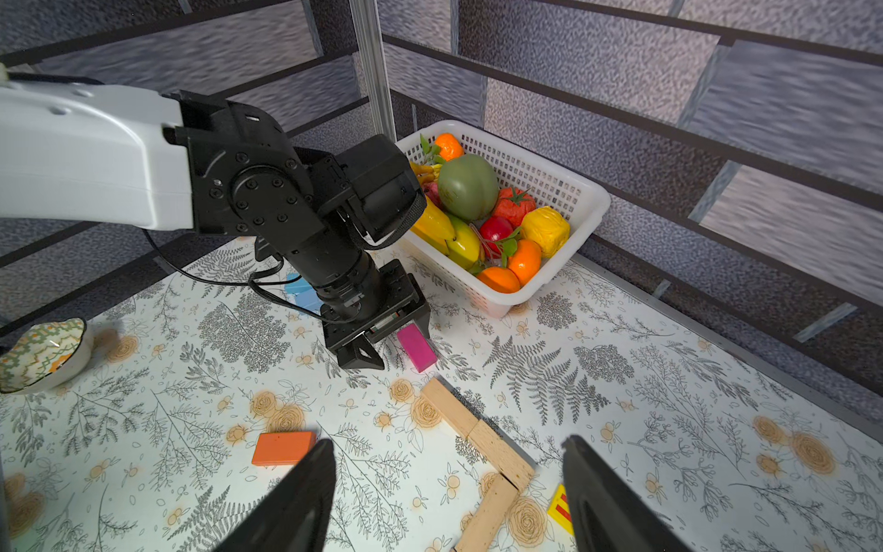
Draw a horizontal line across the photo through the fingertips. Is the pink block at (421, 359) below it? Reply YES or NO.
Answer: NO
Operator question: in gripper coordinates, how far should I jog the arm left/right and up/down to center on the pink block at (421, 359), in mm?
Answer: 33 left, 170 down
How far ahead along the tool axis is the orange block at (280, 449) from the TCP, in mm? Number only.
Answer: 167
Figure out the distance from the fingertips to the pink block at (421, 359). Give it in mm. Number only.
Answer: 297
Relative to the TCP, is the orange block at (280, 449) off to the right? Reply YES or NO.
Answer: NO
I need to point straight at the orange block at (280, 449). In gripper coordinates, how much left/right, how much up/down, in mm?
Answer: 188 left, 229 down
